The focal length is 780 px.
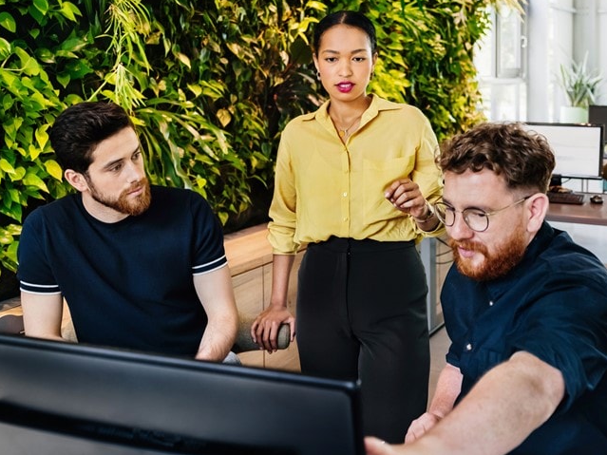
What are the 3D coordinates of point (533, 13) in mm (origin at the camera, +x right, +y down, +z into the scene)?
(3156, -2936, 10744)

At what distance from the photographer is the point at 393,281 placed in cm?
261

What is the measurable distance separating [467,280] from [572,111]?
964 centimetres

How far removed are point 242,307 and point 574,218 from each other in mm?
2095

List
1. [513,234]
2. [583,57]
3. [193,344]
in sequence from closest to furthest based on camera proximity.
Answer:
[513,234]
[193,344]
[583,57]

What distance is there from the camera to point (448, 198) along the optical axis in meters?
1.65

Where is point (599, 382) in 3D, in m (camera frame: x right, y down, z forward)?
(0.56, 0.29, 1.48)

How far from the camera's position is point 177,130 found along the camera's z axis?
3185 mm

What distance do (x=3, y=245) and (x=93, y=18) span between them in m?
0.91

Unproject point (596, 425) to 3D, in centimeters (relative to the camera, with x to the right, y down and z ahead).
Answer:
(55, 37, 148)

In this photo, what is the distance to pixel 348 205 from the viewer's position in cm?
263

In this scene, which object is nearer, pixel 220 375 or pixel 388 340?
pixel 220 375

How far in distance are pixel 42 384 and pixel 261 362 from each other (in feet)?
8.60

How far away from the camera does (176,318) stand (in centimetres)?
218

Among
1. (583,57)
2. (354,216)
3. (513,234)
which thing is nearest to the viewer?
(513,234)

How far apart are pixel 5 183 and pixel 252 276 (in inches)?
45.2

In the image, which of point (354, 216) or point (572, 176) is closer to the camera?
point (354, 216)

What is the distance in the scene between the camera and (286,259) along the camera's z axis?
109 inches

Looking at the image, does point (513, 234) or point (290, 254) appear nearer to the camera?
point (513, 234)

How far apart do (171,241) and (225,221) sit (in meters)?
1.52

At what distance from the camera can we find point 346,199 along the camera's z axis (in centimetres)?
263

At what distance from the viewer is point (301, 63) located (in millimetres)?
4028

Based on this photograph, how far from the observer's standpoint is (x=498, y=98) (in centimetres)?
1018
